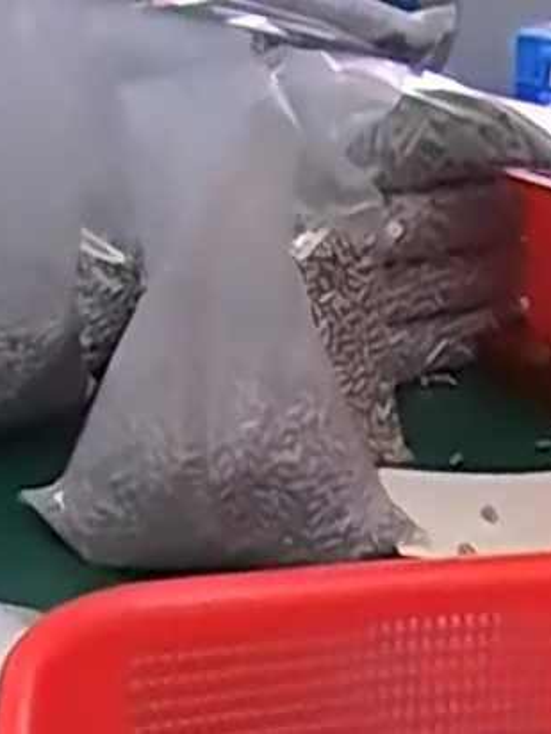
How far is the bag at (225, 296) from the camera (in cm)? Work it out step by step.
Opposite edges: (215, 67), (215, 567)
True size ≈ 20.6 cm
Apparent size = 567 - 67 = 500 px
Focal length ≈ 1290 px
Distance from the camera = focal length * true size / apparent size = 1290 * 20.6 / 500 = 53.1 cm
